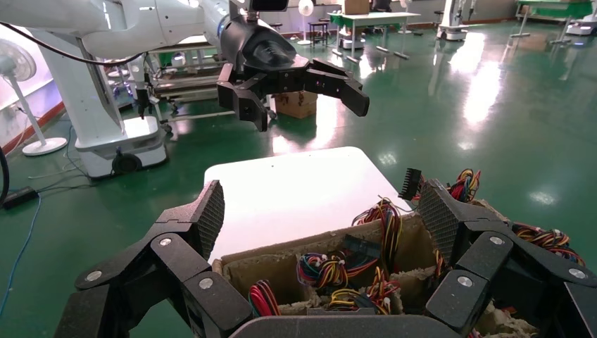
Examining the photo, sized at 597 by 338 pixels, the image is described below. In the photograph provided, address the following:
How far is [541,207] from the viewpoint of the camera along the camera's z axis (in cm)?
200.3

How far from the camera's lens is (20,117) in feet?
10.694

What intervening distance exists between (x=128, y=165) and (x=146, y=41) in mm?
2175

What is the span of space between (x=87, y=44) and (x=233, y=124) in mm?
2706

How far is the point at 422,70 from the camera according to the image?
4.569 metres

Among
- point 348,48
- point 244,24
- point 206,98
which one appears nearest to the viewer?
point 244,24

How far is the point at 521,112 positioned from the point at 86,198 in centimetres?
414.5

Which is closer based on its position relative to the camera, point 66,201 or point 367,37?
point 66,201

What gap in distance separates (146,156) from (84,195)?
51.6cm

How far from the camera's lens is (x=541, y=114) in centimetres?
318.6

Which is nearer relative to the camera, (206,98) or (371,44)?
(206,98)

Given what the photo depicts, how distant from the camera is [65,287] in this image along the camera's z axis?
1.604 metres

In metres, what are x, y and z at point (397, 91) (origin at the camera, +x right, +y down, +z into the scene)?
(1.214, -1.009, 3.860)

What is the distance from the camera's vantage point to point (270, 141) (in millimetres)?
2879

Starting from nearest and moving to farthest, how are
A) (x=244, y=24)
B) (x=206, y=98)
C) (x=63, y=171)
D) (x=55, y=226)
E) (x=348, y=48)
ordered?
1. (x=244, y=24)
2. (x=55, y=226)
3. (x=63, y=171)
4. (x=206, y=98)
5. (x=348, y=48)

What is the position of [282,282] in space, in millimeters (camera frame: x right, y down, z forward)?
(-25, 152, 420)

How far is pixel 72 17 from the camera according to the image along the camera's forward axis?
1.558 ft

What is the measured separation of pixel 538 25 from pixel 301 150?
25.745ft

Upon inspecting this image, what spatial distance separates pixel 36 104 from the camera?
3.672 metres

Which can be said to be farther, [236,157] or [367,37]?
[367,37]

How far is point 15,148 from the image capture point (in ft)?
9.680

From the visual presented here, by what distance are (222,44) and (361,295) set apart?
371mm

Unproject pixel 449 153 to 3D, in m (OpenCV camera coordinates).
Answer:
(1.267, -0.161, 2.610)
